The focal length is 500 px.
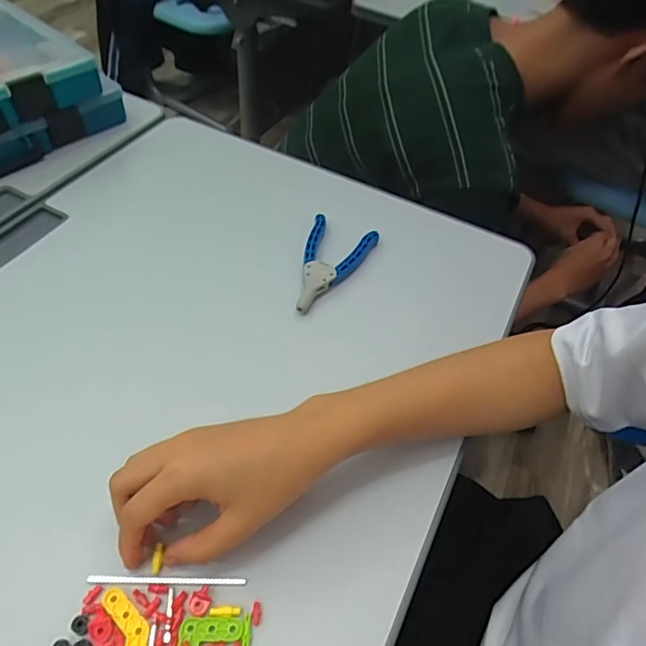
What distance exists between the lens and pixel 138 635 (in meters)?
0.302

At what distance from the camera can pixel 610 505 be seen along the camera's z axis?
32.7 centimetres

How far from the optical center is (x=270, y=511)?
1.026 feet

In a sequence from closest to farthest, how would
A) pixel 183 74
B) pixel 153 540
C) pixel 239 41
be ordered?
pixel 153 540, pixel 239 41, pixel 183 74

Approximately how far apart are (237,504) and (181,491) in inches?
1.37

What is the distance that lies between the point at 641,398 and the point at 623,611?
5.67 inches

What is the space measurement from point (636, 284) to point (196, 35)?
5.192 feet

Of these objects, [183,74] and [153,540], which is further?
[183,74]

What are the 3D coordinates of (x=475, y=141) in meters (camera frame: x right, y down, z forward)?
(0.201, -0.240, 0.665)

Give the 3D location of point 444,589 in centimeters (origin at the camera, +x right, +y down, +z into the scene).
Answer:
(11.4, 24.9, 47.1)

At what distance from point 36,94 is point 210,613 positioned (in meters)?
0.531

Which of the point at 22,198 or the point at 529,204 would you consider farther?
the point at 529,204

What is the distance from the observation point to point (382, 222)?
588 mm

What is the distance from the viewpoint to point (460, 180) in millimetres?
619

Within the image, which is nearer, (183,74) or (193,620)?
(193,620)

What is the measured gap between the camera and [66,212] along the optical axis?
532mm

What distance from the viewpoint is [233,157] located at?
1.949ft

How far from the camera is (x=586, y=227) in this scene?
992 millimetres

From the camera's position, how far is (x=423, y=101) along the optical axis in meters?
0.609

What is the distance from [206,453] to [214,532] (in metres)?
0.049

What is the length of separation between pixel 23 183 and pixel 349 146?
398 millimetres

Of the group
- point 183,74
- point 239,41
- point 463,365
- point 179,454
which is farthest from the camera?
point 183,74

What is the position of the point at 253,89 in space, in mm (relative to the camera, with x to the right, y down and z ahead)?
(-172, -579, 1247)
